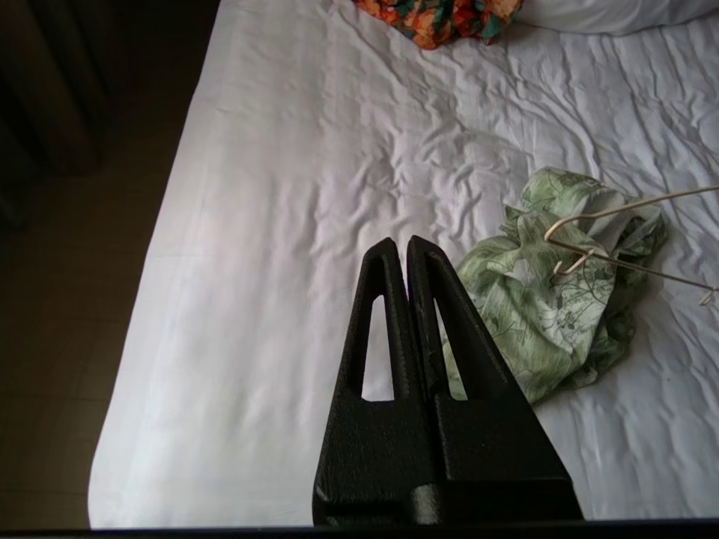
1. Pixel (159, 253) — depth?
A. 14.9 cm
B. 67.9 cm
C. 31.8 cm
B
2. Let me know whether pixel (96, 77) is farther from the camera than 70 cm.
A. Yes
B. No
A
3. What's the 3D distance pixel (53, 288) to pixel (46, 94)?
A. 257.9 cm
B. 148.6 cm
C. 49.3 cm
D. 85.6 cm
C
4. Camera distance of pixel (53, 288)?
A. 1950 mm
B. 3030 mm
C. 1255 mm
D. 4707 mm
C
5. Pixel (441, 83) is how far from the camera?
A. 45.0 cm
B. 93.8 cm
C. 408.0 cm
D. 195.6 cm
B
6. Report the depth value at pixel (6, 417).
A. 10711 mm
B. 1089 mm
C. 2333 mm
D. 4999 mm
B
